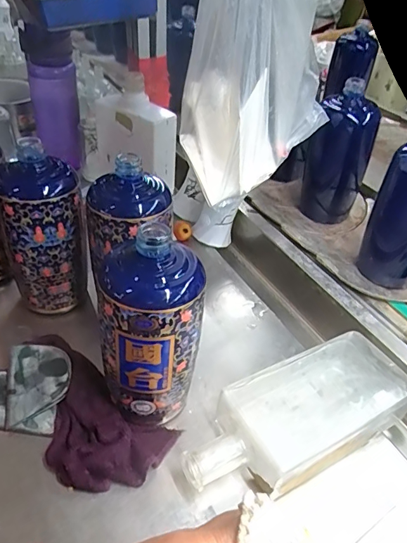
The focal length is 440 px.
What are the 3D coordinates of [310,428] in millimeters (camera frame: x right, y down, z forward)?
(91, 133, 370)

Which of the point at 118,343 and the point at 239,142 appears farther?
the point at 239,142

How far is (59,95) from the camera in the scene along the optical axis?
71.3 centimetres

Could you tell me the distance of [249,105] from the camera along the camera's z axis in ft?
1.33

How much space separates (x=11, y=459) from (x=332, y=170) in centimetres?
51.7

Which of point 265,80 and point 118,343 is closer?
point 118,343

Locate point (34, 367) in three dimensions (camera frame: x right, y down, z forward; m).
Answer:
(-0.161, 0.092, 0.419)

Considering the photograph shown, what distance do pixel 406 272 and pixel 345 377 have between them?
0.20 meters

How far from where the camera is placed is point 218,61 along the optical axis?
1.261 ft

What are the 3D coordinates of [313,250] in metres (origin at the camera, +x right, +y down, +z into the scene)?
(0.146, -0.028, 0.584)

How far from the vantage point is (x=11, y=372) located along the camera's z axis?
16.43 inches

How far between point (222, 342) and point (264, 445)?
16.5cm

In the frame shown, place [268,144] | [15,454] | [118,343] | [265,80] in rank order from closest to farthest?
[118,343] → [15,454] → [265,80] → [268,144]

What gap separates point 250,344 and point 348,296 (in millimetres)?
129

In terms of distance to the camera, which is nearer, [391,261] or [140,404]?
[140,404]

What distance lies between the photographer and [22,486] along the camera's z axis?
35.3cm

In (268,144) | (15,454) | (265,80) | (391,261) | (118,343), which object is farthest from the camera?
(391,261)

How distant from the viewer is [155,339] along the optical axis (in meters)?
0.32

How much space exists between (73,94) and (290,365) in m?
0.56

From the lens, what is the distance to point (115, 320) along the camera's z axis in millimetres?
320

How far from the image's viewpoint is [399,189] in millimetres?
494

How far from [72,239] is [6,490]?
0.767 ft

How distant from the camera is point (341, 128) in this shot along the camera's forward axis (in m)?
0.58
